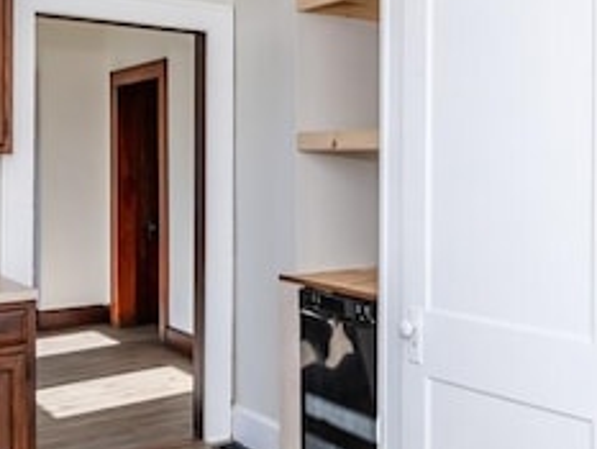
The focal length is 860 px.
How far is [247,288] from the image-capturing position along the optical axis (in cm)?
414

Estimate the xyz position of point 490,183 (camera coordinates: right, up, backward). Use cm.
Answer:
(54, 12, -240)

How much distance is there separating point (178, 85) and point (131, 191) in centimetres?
134

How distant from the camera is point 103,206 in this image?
282 inches

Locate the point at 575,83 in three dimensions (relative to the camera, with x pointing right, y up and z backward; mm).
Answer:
(710, 363, -2165)

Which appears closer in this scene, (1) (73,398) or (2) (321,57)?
(2) (321,57)

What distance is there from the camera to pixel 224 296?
4.21 meters

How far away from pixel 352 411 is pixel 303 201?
0.93 m

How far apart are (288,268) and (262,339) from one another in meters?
0.43

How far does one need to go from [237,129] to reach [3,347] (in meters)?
1.58

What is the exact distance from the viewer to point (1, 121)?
324cm

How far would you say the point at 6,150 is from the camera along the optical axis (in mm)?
3276

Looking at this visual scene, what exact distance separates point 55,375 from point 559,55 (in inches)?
165

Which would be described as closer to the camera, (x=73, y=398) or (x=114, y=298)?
(x=73, y=398)

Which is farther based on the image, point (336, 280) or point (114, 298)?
point (114, 298)

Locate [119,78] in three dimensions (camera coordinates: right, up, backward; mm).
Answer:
(-1418, 1169, -6810)

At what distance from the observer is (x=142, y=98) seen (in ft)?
22.3

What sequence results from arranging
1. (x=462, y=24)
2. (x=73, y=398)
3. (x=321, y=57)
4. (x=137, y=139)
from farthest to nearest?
(x=137, y=139) → (x=73, y=398) → (x=321, y=57) → (x=462, y=24)

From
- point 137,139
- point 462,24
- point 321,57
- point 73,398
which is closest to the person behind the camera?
point 462,24

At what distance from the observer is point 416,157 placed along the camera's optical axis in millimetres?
2638

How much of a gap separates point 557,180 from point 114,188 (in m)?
5.35

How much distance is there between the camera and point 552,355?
226 centimetres

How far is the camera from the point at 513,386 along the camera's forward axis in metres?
2.38
